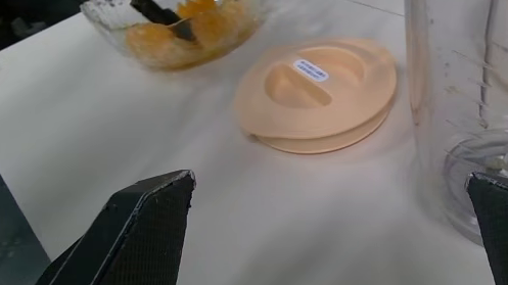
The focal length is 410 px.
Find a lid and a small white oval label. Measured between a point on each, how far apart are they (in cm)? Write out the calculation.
Lid: pixel (322, 93), depth: about 30.9 cm
Small white oval label: pixel (304, 66), depth: about 32.8 cm
Gap in the image plane: about 2.8 cm
Depth gap = 32.8 - 30.9 = 1.9 cm
Total distance = sqrt(gap in the image plane^2 + depth gap^2) = sqrt(2.8^2 + 1.9^2) = 3.4 cm
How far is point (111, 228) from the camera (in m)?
0.066
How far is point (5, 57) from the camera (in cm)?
50.4
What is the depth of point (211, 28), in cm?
39.3
